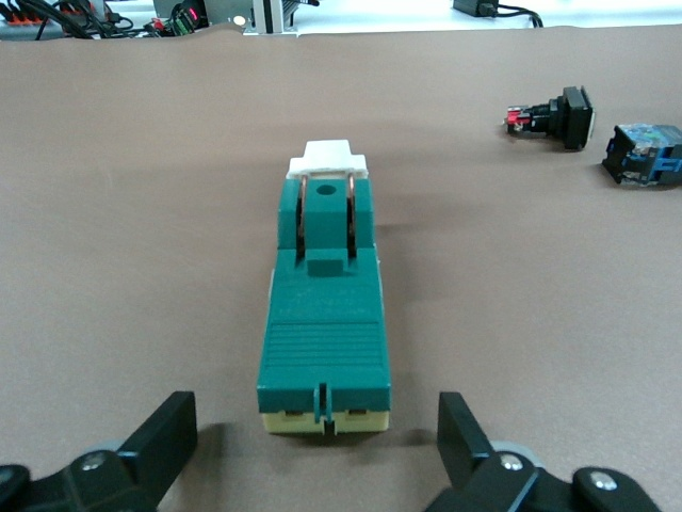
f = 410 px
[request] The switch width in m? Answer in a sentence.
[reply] I'd estimate 0.04 m.
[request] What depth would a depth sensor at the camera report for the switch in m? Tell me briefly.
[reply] Close to 0.15 m.
